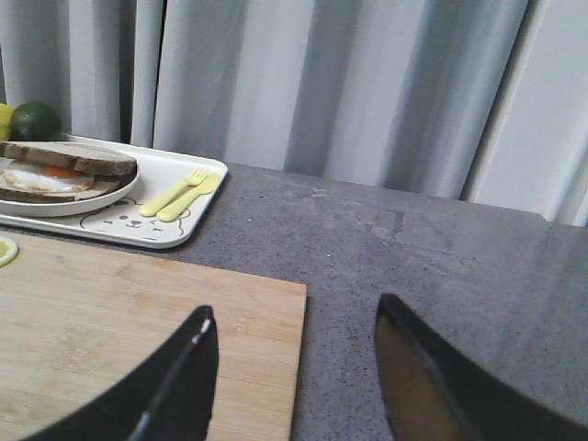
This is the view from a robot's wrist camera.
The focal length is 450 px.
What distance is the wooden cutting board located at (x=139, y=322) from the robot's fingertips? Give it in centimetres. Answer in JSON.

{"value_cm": 28.9}

